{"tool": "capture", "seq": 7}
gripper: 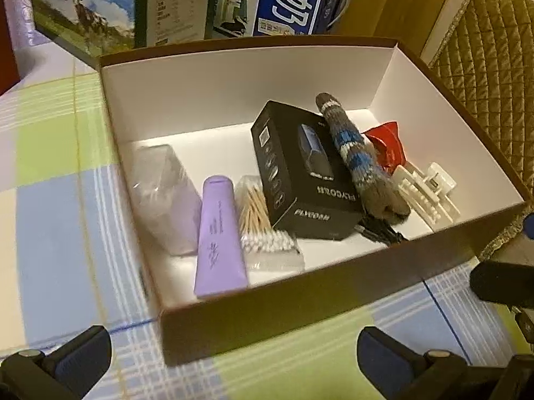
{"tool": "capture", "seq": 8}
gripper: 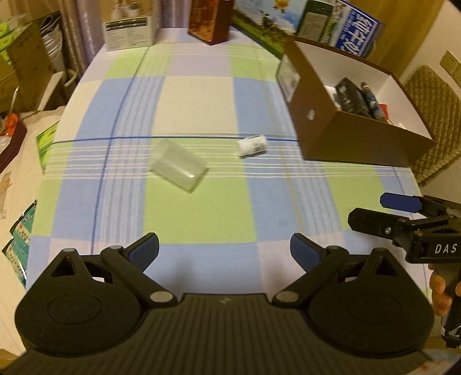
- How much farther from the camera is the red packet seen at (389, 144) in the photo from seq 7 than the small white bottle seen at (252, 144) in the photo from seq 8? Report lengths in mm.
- 98 mm
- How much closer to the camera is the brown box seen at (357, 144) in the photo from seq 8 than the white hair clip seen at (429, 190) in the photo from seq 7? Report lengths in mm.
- 66 mm
